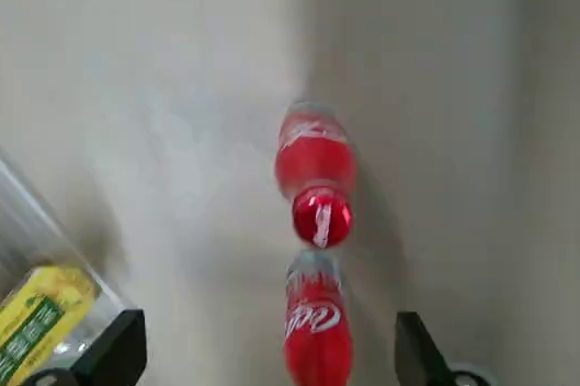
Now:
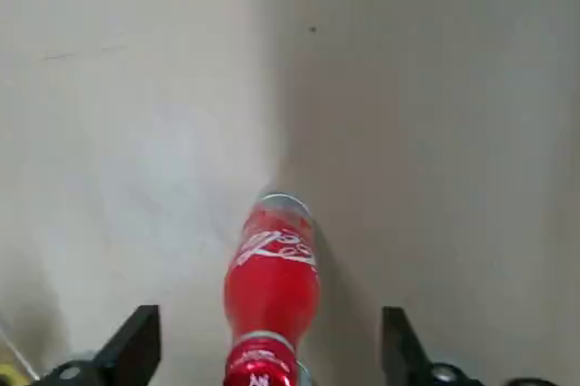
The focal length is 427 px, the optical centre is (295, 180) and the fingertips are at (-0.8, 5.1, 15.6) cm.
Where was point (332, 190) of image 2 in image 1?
[356, 97]
